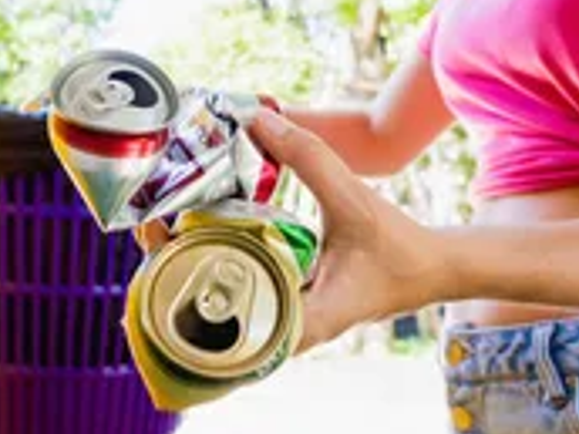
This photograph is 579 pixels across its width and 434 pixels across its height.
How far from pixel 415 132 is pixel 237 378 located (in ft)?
2.58

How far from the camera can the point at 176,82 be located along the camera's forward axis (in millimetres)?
491

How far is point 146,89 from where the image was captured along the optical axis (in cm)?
48

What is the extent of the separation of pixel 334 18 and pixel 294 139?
20.1 ft

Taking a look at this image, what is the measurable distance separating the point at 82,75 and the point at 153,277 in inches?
4.0

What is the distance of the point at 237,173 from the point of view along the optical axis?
496 millimetres

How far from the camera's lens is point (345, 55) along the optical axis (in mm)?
6997

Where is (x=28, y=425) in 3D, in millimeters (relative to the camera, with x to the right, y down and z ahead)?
(-208, 166, 824)

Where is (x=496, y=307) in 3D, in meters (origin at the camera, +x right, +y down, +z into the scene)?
(0.17, 0.07, 0.86)

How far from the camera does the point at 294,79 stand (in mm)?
8513

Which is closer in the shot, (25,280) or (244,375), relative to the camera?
(244,375)

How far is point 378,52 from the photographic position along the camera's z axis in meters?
6.64

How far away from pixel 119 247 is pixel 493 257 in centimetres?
37

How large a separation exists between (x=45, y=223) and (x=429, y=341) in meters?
7.41

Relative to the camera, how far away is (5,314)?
2.71 feet

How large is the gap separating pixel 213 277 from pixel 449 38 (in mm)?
578

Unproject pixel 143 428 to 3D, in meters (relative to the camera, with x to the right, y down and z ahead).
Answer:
(-0.12, 0.18, 0.87)

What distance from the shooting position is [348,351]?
770cm

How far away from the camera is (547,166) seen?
2.77 feet
